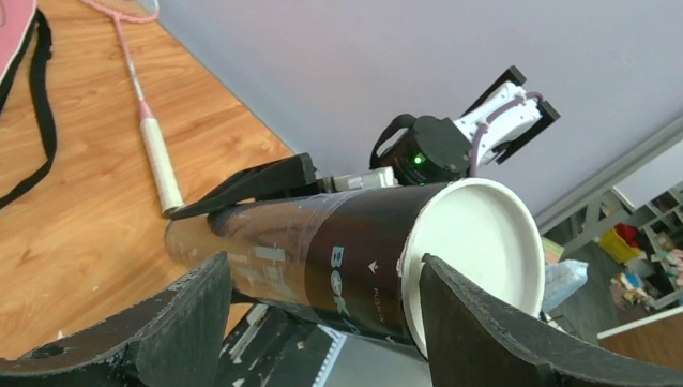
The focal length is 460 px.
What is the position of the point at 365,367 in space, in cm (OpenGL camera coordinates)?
(3.3, -24.5, -64.4)

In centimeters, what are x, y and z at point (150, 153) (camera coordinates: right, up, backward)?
(-26.0, 5.3, -62.1)

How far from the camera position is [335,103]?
895 millimetres

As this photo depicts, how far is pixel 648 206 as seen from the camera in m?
5.600

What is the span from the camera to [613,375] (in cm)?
6.1

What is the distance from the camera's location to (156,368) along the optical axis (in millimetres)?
81

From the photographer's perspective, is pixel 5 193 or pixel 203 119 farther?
pixel 203 119

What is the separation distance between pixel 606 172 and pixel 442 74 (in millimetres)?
318

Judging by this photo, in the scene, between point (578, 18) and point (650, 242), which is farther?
point (650, 242)

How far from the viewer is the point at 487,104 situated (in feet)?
1.816

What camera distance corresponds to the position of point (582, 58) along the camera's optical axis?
734 millimetres

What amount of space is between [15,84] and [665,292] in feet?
19.368

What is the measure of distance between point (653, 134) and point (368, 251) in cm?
77.2

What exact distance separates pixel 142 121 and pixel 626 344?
399.4 cm

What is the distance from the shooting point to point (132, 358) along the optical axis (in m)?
0.071

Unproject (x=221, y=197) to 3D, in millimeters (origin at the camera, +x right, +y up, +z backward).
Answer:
(-91, -3, -347)

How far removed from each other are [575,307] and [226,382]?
3.937 m

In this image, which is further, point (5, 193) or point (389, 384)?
point (389, 384)

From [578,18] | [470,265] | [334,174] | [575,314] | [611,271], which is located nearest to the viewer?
[470,265]

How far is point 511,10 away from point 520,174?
0.908 ft

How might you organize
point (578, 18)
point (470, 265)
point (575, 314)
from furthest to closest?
point (575, 314), point (578, 18), point (470, 265)

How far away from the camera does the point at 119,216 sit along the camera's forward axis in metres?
0.542

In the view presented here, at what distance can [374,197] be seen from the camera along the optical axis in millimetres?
177
